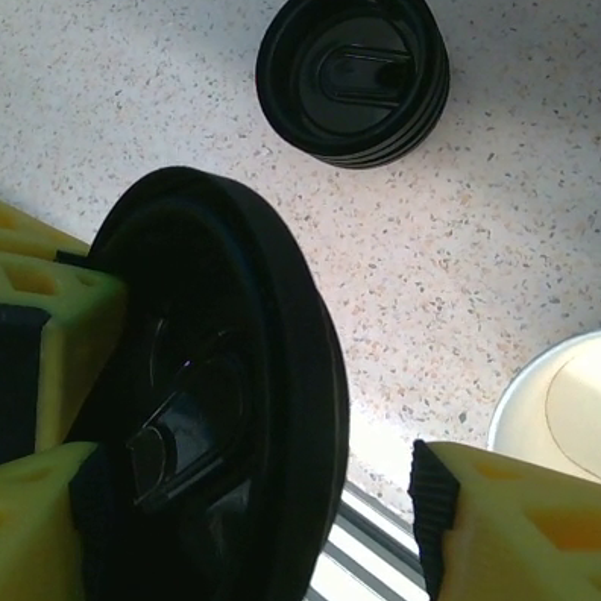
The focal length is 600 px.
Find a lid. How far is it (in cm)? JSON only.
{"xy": [351, 66], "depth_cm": 29.6}
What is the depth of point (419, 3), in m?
0.263
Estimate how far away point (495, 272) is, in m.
0.295
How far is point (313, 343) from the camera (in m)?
0.085
